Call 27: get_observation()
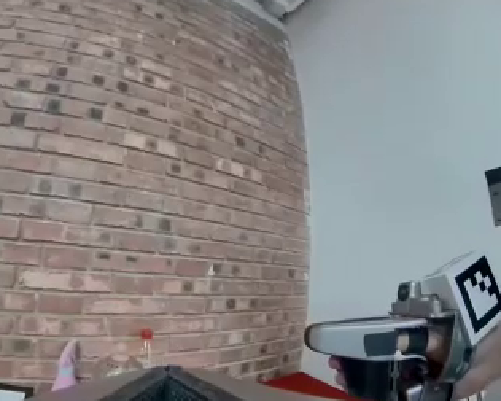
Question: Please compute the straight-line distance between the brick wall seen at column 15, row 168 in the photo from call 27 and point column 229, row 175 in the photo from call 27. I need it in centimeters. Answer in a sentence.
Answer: Measured in 3D, the distance from the brick wall seen at column 15, row 168 in the photo from call 27 to point column 229, row 175 in the photo from call 27 is 65.2cm.

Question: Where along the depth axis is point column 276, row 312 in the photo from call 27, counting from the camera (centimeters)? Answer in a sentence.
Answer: In camera coordinates, point column 276, row 312 in the photo from call 27 has a depth of 88.7cm.

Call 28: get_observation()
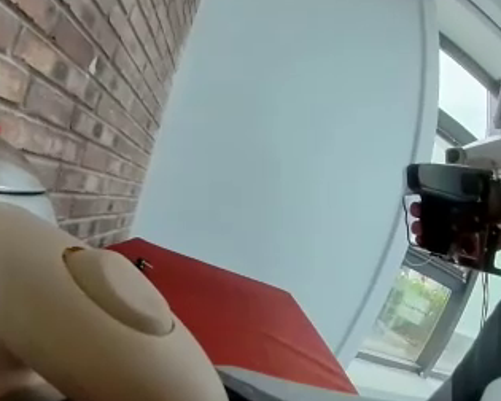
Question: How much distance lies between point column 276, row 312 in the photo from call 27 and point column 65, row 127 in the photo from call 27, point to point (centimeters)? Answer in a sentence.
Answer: A string stretched from point column 276, row 312 in the photo from call 27 to point column 65, row 127 in the photo from call 27 would measure 93.6cm.

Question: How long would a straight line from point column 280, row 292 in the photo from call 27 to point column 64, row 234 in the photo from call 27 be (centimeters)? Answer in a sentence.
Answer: The 3D distance between point column 280, row 292 in the photo from call 27 and point column 64, row 234 in the photo from call 27 comes to 78.7cm.

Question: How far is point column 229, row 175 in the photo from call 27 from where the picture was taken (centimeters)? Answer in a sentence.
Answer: From where the picture was taken, point column 229, row 175 in the photo from call 27 is about 85.0cm away.

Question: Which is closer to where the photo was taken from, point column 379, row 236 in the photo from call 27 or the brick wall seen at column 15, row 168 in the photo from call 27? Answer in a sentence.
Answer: Of the brick wall seen at column 15, row 168 in the photo from call 27 and point column 379, row 236 in the photo from call 27, the one nearer the lens is the brick wall seen at column 15, row 168 in the photo from call 27.

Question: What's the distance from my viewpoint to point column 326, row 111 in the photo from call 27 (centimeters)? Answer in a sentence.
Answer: The range from the camera to point column 326, row 111 in the photo from call 27 is 119.0cm.

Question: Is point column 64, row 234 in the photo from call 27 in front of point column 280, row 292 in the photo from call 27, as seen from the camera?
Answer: yes

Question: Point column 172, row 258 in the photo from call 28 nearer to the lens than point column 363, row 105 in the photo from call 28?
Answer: yes

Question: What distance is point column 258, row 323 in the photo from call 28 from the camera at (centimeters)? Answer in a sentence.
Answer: The camera's distance to point column 258, row 323 in the photo from call 28 comes out to 47.1cm.

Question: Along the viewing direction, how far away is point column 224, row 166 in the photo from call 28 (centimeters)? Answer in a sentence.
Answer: Seen from the camera, point column 224, row 166 in the photo from call 28 lies at a depth of 92.5cm.

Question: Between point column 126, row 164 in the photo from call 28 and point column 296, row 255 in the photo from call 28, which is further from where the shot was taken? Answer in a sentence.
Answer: Between point column 126, row 164 in the photo from call 28 and point column 296, row 255 in the photo from call 28, the one that lies farther from the camera is point column 296, row 255 in the photo from call 28.

